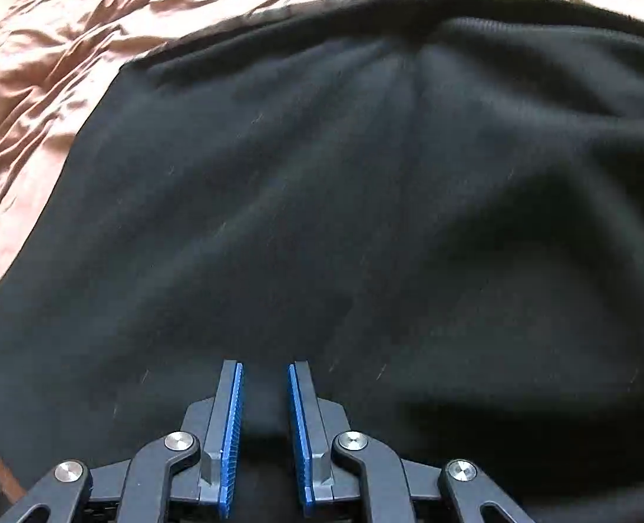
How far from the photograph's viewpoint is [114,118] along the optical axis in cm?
20.8

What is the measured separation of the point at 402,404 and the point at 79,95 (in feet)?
1.455

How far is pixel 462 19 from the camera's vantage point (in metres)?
0.138

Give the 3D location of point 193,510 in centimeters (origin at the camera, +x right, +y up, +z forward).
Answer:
(-2.4, -5.0, 5.7)

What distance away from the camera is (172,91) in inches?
8.12

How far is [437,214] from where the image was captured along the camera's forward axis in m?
0.119

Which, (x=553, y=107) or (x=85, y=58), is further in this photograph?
(x=85, y=58)

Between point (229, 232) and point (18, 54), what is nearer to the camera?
point (229, 232)

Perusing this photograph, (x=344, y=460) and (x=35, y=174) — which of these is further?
(x=35, y=174)

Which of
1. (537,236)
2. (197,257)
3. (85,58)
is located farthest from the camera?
(85,58)

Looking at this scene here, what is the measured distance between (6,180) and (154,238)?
0.379 m

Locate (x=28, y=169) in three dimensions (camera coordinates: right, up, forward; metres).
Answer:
(-0.328, 0.113, 0.308)

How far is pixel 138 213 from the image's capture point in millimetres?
160

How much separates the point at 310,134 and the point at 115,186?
4.34 inches

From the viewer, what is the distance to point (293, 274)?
133mm

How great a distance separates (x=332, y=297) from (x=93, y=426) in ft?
0.348

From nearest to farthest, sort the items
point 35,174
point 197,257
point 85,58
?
point 197,257 → point 35,174 → point 85,58

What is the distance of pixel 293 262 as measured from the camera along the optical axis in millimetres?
134

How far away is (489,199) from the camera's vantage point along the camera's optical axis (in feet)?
0.363

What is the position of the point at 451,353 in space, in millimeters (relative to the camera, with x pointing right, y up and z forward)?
(39, -26, 100)

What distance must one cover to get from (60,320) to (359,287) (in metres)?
0.138

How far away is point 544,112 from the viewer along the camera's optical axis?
0.358 ft

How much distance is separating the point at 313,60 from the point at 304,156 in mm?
63
